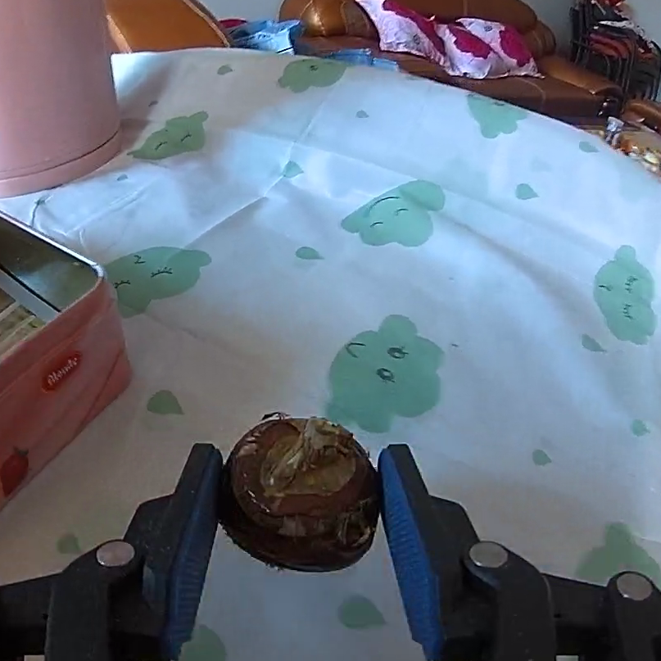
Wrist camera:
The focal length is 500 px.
<question>In the photo, is the dark brown fruit near (301, 490) further right or further left than the pink kettle?</question>
<answer>right</answer>
<question>From what you can see on screen, is the dark brown fruit near (301, 490) up or down from the pink kettle?</question>
<answer>down</answer>
<question>depth check: moving the pink kettle to the dark brown fruit near (301, 490), does it go closer to the camera or farther from it?</question>
<answer>closer</answer>
<question>Would the dark brown fruit near (301, 490) be too wide to fit between fingers spread 0.06 metres apart? Answer yes or no.</question>
<answer>No.</answer>
